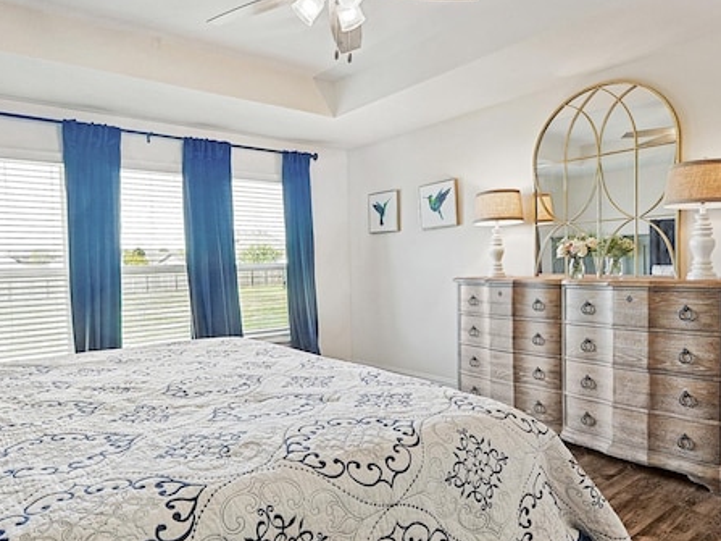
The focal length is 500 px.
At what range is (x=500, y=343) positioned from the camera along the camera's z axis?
3.35m

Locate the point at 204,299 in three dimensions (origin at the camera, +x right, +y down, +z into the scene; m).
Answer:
(-1.26, 0.23, 3.88)

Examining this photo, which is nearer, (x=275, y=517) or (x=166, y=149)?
(x=275, y=517)

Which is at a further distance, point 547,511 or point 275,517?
point 547,511

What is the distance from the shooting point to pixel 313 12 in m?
2.08

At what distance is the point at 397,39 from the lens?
336 cm

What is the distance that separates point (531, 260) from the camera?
3.68m

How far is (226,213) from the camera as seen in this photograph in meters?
4.05

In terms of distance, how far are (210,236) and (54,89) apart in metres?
1.47

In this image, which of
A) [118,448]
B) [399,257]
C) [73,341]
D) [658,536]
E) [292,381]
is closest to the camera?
[118,448]

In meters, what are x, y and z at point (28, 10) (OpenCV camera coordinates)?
(-1.82, -1.42, 2.59)

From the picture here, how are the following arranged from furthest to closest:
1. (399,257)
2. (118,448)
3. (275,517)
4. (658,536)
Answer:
(399,257) > (658,536) > (118,448) > (275,517)

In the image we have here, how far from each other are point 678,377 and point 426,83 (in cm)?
217

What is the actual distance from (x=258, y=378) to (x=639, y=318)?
1.99 m

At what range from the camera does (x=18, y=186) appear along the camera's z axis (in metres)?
3.17

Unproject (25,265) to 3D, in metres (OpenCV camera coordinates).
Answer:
(-2.30, -0.04, 3.18)

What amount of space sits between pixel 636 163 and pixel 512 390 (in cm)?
153

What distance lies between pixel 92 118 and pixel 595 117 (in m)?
3.41

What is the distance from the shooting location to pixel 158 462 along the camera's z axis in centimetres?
97

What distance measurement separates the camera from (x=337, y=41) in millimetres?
2263

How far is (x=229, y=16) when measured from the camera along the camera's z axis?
7.19 feet

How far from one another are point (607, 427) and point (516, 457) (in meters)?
1.84

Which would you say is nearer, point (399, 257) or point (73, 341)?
point (73, 341)
